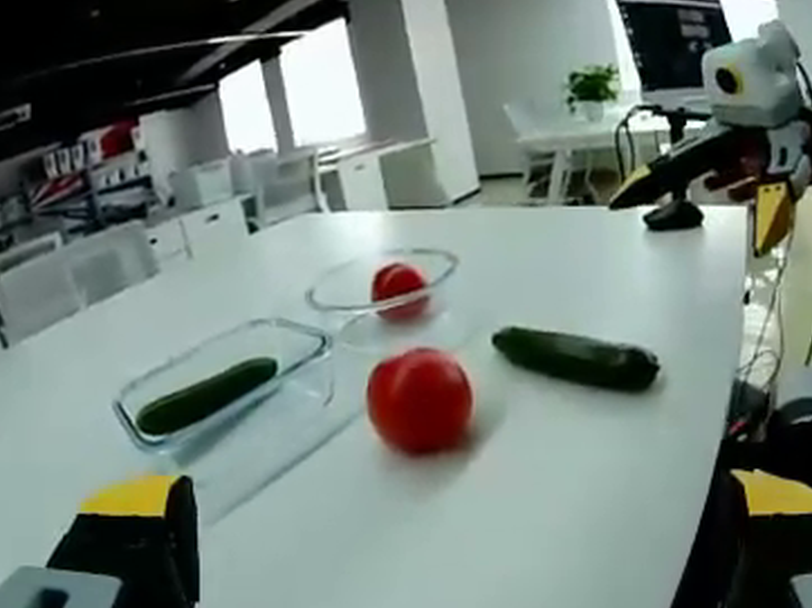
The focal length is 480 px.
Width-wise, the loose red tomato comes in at 71 mm.
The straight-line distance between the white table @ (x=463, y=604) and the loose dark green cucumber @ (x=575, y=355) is 213 mm.
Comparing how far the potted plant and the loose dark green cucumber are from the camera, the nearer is the loose dark green cucumber.
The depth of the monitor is 848 mm.
